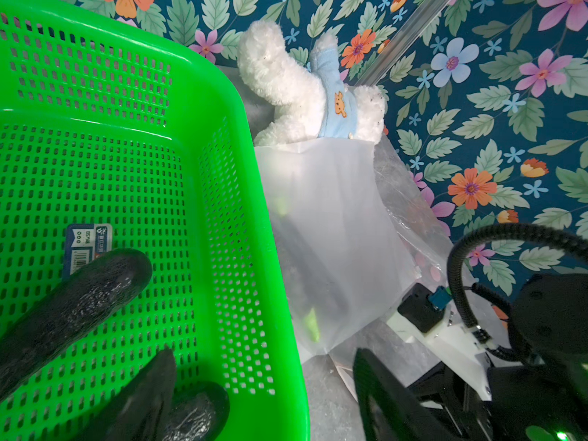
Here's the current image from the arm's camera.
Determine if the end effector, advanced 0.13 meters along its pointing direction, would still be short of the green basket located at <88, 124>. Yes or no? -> Yes.
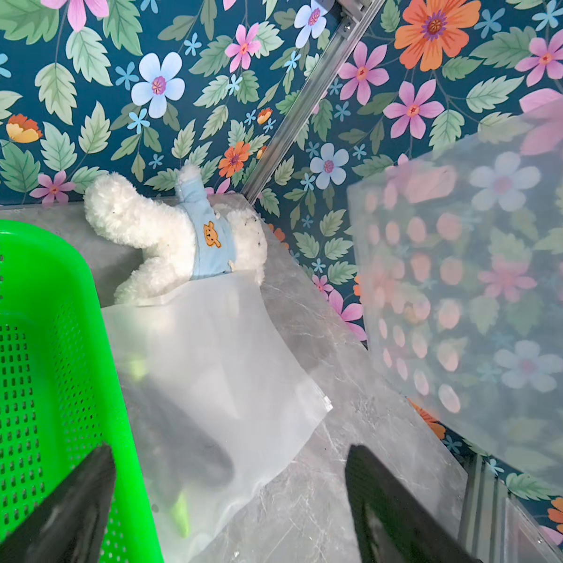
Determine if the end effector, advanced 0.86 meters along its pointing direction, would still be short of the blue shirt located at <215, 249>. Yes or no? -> No.
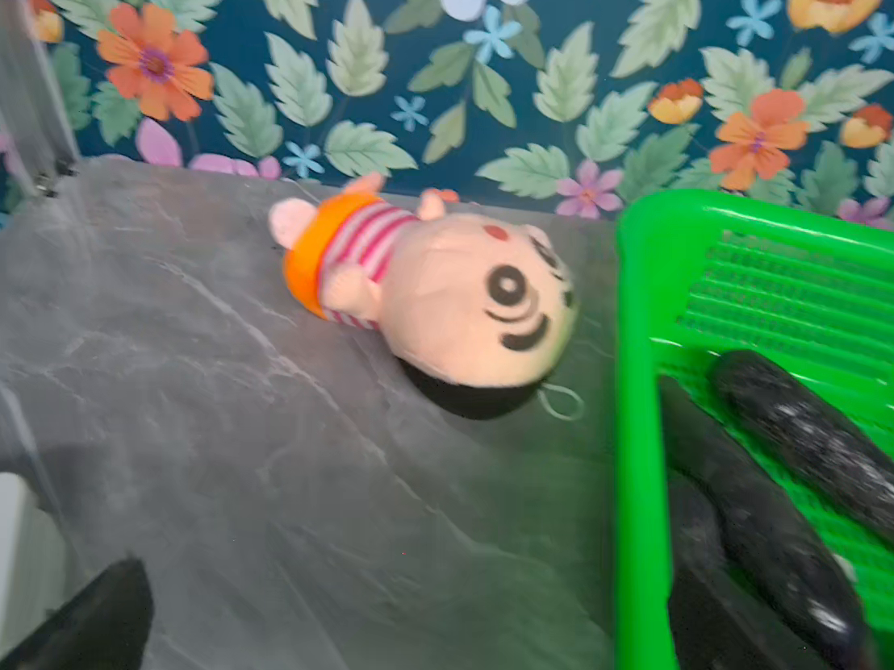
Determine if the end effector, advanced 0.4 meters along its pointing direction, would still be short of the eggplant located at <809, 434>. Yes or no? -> No.
